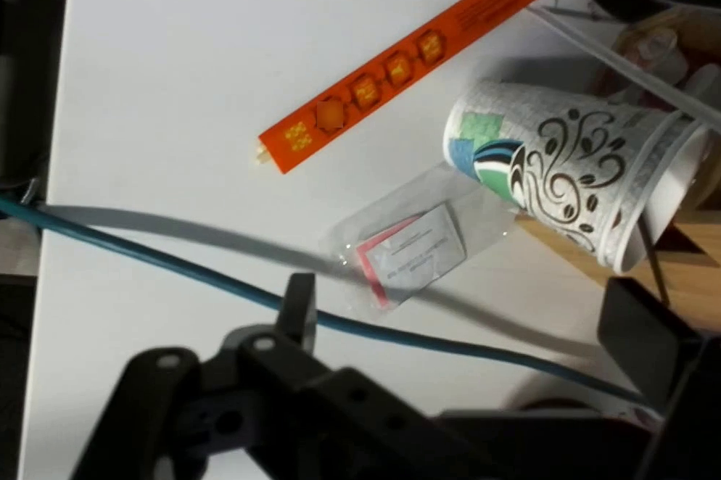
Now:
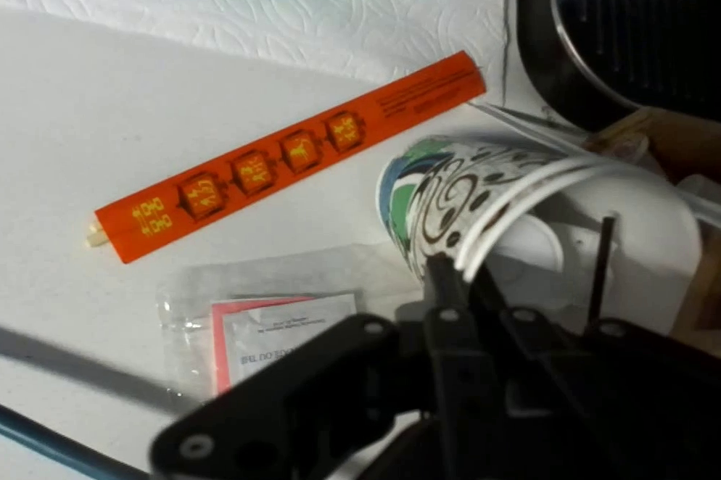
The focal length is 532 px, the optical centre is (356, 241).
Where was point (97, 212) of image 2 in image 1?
[260, 136]
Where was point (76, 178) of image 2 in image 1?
[240, 111]
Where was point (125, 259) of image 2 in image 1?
[283, 171]
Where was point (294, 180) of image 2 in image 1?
[395, 94]
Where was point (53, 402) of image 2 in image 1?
[254, 273]
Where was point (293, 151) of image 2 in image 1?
[393, 71]
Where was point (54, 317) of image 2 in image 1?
[245, 217]
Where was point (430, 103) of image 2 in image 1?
[496, 13]
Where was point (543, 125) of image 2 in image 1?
[587, 20]
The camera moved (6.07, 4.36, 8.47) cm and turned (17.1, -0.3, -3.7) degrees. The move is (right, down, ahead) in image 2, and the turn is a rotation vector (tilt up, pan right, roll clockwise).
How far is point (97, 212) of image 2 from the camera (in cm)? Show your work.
In image 1: (260, 136)
Lens distortion: small
With the camera's turn undone = (260, 136) rotated by (-17.1, 0.3, 3.7) degrees = (266, 290)
Parallax in x = 266 - 97 = 169 px
Pixels from centre = 266 - 356 = -90 px
Depth = (focal length * move right - pixels from centre * move ahead) / parallax = (532 * 6.07 - (-90) * 8.47) / 169 = (3229.24 - (-762.3)) / 169 = 3991.54 / 169 = 23.6 cm
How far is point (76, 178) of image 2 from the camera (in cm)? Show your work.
In image 1: (240, 111)
Lens distortion: small
With the camera's turn undone = (240, 111) rotated by (-17.1, 0.3, 3.7) degrees = (250, 265)
Parallax in x = 250 - 76 = 174 px
Pixels from centre = 250 - 356 = -106 px
Depth = (focal length * move right - pixels from centre * move ahead) / parallax = (532 * 6.07 - (-106) * 8.47) / 174 = (3229.24 - (-897.82)) / 174 = 4127.06 / 174 = 23.7 cm
